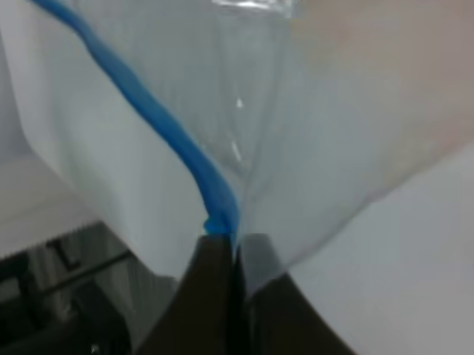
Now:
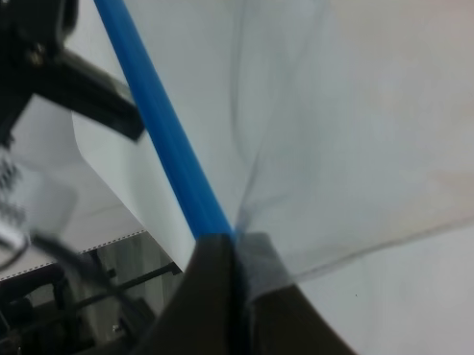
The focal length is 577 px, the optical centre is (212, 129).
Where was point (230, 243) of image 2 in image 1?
on the gripper
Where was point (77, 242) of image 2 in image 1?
[35, 232]
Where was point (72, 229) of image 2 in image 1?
[29, 220]
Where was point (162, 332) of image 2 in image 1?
on the gripper
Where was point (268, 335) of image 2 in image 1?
on the gripper
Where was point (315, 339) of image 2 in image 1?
on the gripper
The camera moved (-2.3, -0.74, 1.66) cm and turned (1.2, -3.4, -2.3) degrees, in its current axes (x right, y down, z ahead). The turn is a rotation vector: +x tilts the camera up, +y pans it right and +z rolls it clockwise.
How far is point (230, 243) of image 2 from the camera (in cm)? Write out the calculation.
Same point in image 1: it moves with the camera, so can't triangulate
Depth by eye ≈ 11.0 cm
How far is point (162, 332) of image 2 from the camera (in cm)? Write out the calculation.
Same point in image 1: it moves with the camera, so can't triangulate
Depth by eye ≈ 8.2 cm
